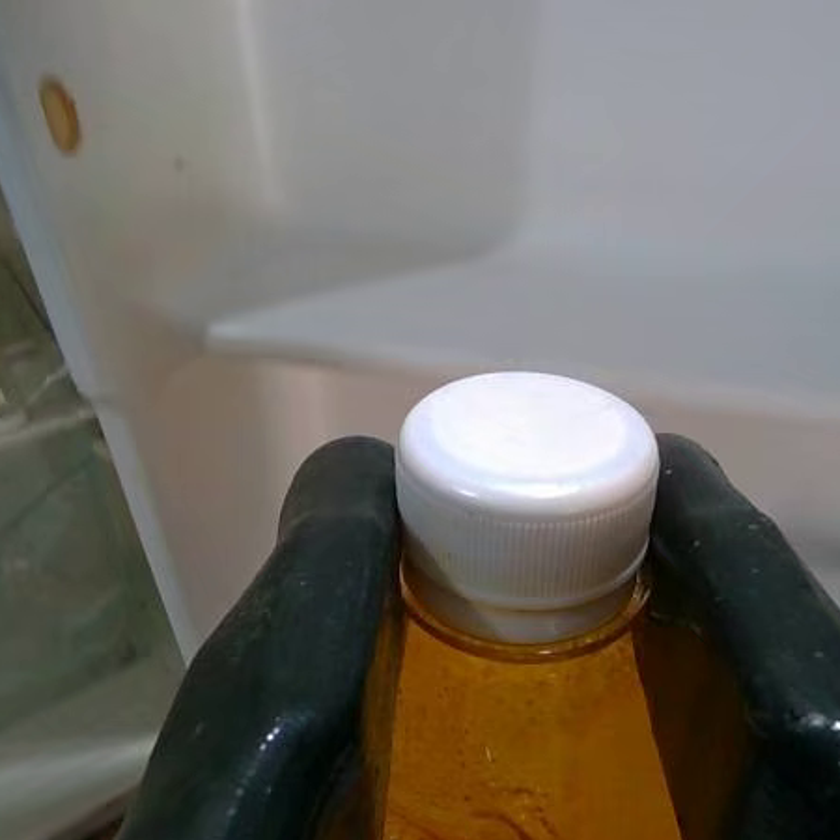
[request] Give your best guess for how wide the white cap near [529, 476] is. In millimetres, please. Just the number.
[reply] 26
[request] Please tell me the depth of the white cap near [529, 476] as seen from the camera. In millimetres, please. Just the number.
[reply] 72
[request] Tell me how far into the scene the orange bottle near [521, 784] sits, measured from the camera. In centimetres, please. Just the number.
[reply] 9
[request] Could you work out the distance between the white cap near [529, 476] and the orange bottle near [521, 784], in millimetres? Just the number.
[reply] 39
